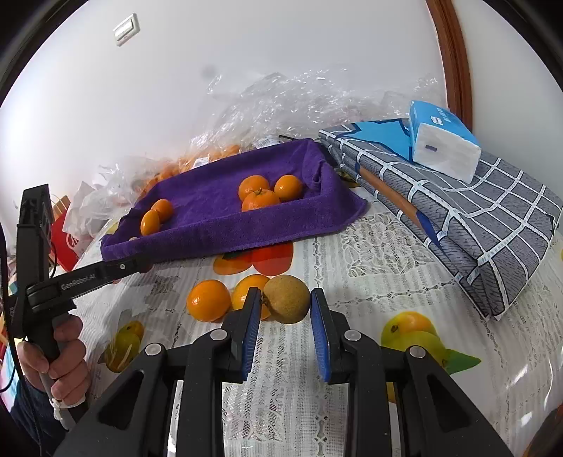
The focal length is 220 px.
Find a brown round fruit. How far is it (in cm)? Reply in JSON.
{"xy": [287, 299], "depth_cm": 11.1}
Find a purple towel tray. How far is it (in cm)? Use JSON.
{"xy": [246, 229], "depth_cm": 20.7}
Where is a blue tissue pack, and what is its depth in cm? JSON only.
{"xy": [442, 141], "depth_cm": 18.1}
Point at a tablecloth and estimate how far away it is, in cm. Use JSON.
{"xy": [369, 246], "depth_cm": 18.2}
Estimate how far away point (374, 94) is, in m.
0.385
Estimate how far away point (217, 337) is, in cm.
7.5
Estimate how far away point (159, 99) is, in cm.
41.7
